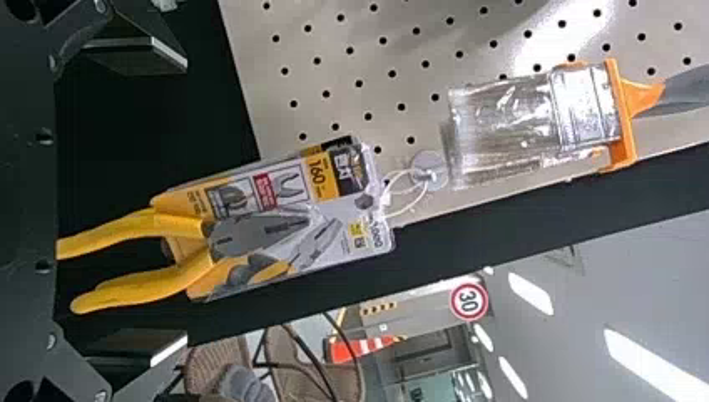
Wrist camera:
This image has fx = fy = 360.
Q1. Find the depth of the packaged yellow pliers at (243, 233). [cm]
A1. Around 22.0 cm.

Q2. Which of the spot at (94, 141) and the paint brush at (542, 118) is at the front, depth-wise?
A2. The paint brush at (542, 118).

Q3. What's the additional depth of the spot at (422, 337) compared with the spot at (244, 47), in cm?
A3. Around 461.0 cm.

Q4. Distance of the spot at (559, 267) from the lens, in cm?
A4. Around 349.7 cm.

Q5. Need the farther of the spot at (624, 37) and the spot at (367, 154) from the camera.
A5. The spot at (624, 37).

Q6. Tell me the distance between the spot at (244, 47) and the packaged yellow pliers at (243, 233). [cm]
A6. Around 17.9 cm.

